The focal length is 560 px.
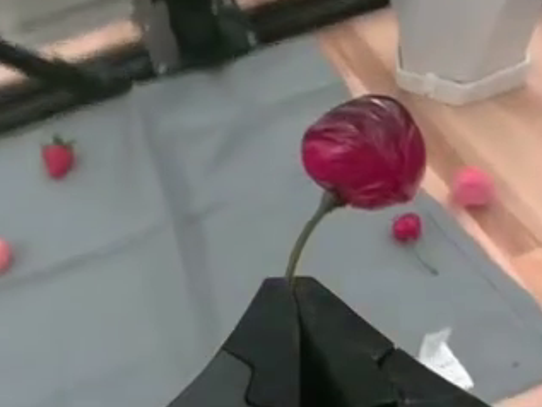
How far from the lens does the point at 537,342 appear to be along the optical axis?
0.366 m

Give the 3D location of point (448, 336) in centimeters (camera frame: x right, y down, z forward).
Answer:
(11.8, 8.9, 37.8)

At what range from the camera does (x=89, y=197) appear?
52.4 centimetres

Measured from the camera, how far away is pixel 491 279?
1.319 ft

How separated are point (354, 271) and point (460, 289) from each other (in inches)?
2.97

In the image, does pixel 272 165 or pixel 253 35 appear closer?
pixel 272 165

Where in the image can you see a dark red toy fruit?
(365, 151)

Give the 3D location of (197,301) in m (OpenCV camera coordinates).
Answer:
(-0.057, 0.076, 0.424)

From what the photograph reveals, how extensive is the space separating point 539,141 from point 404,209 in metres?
0.137

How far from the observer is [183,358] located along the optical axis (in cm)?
39.3

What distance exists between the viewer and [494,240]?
0.426 m

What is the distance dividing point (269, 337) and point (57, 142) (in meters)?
0.526

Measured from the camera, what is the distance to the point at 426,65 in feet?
1.727

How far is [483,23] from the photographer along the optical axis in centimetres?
46.9

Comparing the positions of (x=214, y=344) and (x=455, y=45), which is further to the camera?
(x=455, y=45)

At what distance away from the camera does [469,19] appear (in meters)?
0.471

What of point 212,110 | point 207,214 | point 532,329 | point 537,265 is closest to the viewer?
point 532,329

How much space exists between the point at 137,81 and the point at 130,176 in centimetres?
16.0
